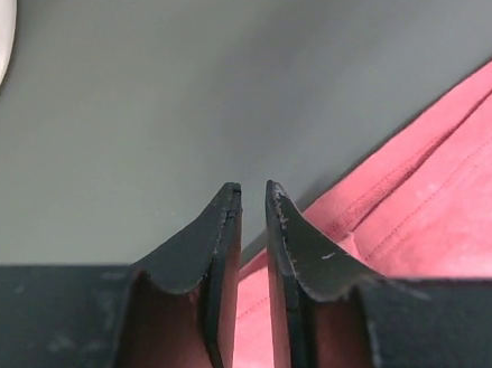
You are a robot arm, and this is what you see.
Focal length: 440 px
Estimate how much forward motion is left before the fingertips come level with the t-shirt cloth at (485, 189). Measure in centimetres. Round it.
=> 3
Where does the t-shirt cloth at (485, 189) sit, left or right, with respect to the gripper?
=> right
